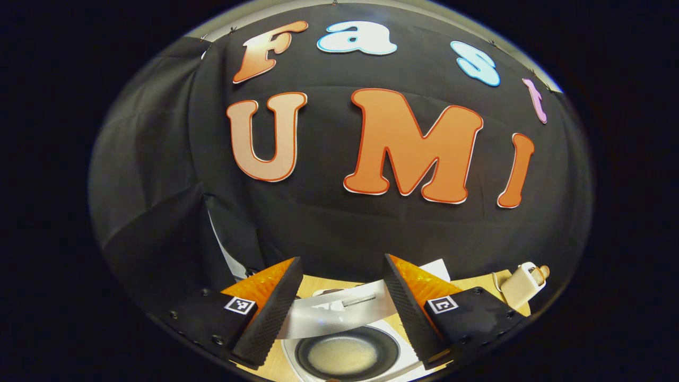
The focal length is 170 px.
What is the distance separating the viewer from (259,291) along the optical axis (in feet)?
0.274

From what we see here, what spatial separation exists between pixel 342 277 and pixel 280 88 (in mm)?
800

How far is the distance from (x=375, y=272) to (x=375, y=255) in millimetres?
108

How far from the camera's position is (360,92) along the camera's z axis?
13.74 inches

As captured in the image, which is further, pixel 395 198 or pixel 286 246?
pixel 286 246

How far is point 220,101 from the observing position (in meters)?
0.460

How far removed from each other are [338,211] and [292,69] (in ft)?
1.682

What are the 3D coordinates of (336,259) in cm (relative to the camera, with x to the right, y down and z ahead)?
(-1.3, 27.9, 58.2)

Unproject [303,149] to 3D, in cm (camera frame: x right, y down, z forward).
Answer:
(-10.1, -13.7, 44.6)

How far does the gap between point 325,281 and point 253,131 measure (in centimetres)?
64.4

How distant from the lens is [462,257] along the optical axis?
47.0 cm

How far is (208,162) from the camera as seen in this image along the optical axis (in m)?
0.553

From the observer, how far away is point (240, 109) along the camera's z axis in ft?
1.446

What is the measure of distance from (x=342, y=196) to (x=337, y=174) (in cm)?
7.2

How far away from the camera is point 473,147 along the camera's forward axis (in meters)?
0.340

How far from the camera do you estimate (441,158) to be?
0.372m

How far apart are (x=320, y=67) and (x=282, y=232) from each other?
25.30 inches

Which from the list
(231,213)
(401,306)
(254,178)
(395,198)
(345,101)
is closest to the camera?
(401,306)

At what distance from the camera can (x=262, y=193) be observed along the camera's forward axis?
55.9 cm

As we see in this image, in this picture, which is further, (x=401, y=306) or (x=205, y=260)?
(x=205, y=260)

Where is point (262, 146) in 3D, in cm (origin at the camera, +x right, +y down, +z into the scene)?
(-24.5, -16.7, 47.9)

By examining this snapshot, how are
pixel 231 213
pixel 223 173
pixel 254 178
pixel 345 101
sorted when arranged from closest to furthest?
pixel 345 101, pixel 254 178, pixel 223 173, pixel 231 213

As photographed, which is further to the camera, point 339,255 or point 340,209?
point 339,255
